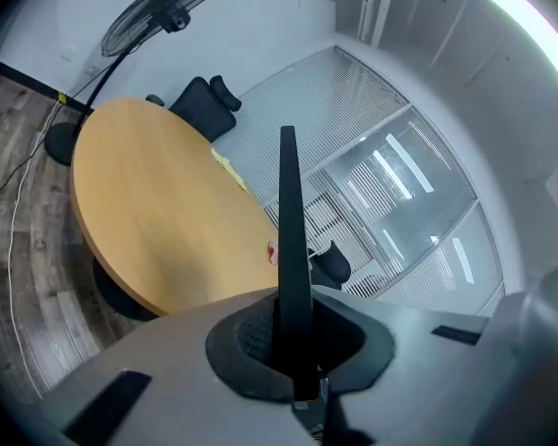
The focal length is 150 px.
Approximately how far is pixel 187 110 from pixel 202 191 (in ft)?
3.196

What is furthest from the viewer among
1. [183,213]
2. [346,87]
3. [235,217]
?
[346,87]

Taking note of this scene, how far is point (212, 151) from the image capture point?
2.628 ft

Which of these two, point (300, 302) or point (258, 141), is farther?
point (258, 141)

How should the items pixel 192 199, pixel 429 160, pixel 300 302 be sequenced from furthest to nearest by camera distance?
pixel 429 160 → pixel 192 199 → pixel 300 302

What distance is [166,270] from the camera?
0.742 ft

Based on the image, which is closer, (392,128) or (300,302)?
(300,302)

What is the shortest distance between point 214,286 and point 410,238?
1308 mm

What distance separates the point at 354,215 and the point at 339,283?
0.502 metres

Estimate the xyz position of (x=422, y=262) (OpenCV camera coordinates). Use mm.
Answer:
(1096, 329, 886)

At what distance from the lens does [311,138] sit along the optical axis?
1.085m

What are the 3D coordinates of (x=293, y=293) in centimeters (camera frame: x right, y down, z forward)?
(0.8, 3.9, 8.0)

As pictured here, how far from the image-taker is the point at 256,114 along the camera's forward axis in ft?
3.913

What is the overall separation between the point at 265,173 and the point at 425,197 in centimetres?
132.0

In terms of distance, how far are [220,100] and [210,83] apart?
0.168 metres

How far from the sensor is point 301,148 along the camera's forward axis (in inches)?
43.42

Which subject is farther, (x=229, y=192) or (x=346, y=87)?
(x=346, y=87)

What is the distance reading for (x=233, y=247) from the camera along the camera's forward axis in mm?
460

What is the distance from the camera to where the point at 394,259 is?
38.43 inches

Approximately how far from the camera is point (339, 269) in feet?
3.042

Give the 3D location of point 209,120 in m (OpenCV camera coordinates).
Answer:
(-0.590, -0.832, 1.057)

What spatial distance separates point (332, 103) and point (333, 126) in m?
0.242

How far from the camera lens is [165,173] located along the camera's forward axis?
13.80 inches
